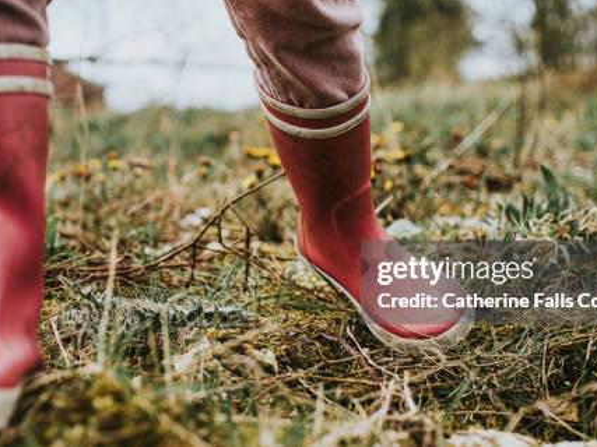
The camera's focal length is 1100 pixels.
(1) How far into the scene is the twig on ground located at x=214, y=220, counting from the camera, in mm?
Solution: Approximately 910 mm.
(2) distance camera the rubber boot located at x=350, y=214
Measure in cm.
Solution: Around 91.6 cm.
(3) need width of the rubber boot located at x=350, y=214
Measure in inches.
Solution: Somewhere near 2.7 in.
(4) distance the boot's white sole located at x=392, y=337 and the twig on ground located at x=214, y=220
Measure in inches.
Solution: About 6.8 in apart.
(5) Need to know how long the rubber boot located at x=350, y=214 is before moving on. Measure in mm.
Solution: I'd say 243 mm.
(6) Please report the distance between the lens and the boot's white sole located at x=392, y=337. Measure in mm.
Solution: That's 879 mm.
